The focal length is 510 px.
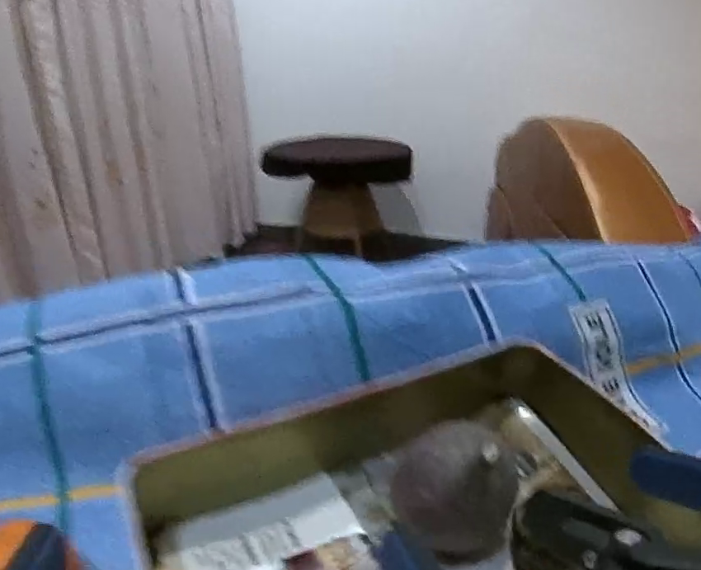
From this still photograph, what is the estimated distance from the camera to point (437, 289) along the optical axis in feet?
0.888

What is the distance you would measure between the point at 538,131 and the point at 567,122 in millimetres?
107

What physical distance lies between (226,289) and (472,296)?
5.20 inches

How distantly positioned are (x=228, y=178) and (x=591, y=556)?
2258mm

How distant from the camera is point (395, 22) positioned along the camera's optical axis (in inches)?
84.12

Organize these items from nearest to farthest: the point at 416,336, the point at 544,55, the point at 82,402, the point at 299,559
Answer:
1. the point at 299,559
2. the point at 82,402
3. the point at 416,336
4. the point at 544,55

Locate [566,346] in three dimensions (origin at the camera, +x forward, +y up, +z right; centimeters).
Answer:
(27.6, -2.8, 12.8)

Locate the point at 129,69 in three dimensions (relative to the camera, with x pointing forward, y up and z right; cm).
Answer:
(148.1, 76.2, -67.4)

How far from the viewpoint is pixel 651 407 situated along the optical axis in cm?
27.3

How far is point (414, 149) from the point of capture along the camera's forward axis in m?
2.373

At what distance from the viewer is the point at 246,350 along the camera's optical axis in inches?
9.20

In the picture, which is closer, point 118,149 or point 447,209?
point 118,149

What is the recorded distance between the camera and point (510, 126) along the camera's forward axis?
7.447ft

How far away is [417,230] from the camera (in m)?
2.522

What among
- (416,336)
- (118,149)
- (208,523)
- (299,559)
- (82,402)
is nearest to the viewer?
(299,559)

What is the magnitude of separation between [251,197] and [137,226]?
923 millimetres

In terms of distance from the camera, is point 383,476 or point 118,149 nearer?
point 383,476

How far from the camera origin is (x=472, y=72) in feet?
7.185

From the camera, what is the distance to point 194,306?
239 millimetres

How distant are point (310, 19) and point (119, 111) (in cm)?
115.4

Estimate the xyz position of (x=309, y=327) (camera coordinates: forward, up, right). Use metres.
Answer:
(0.243, -0.020, -0.020)

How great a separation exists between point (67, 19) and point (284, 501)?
1.481 m

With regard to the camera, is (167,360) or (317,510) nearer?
(317,510)
